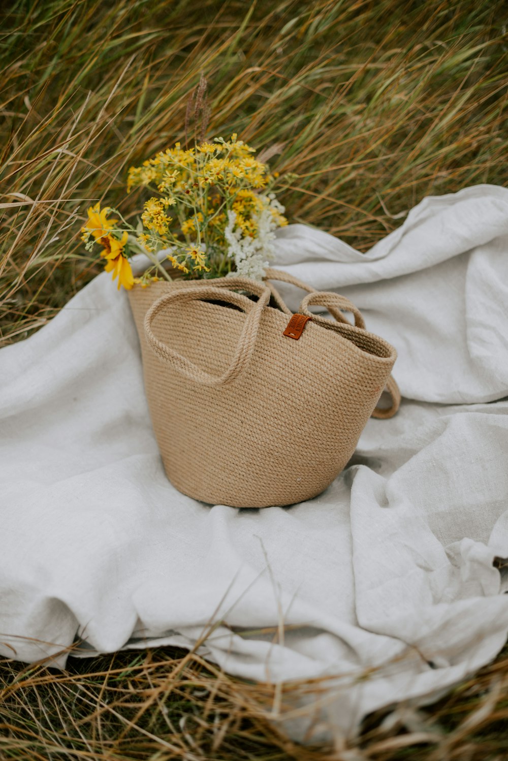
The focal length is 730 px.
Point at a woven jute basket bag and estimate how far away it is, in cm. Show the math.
Pixel: (257, 386)
Edges: (138, 333), (362, 429)
Span in pixels = sqrt((362 - 138)^2 + (429 - 333)^2) = 244 px
Real span ≈ 33.7 cm
Depth = focal length * real span / span in pixels = 730 * 33.7 / 244 = 100.8 cm
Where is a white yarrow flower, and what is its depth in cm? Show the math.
Pixel: (256, 246)
Edges: (240, 276), (271, 193)
Span in pixels = sqrt((271 - 240)^2 + (276 - 193)^2) = 89 px
Real span ≈ 13.0 cm
Depth = focal length * real span / span in pixels = 730 * 13.0 / 89 = 106.6 cm
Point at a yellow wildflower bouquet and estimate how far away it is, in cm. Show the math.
Pixel: (192, 216)
Edges: (86, 248), (273, 192)
Span in pixels = sqrt((273 - 86)^2 + (248 - 192)^2) = 195 px
Real span ≈ 28.5 cm
Depth = focal length * real span / span in pixels = 730 * 28.5 / 195 = 106.7 cm
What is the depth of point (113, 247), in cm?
101.6
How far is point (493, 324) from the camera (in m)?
1.139
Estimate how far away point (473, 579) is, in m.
0.929
